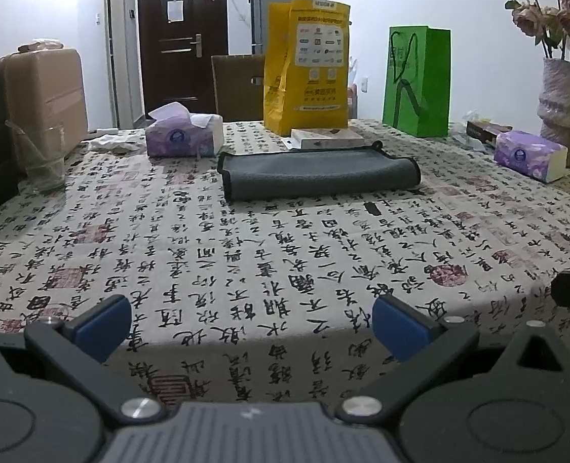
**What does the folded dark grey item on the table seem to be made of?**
It seems to be made of fabric.

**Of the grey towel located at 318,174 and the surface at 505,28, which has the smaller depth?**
The grey towel located at 318,174

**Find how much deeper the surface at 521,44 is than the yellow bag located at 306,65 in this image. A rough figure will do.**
115 millimeters

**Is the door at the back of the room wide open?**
No, it's shut.

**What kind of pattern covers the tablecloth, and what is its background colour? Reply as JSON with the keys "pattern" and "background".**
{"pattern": "small dark floral or leafy print", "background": "white"}

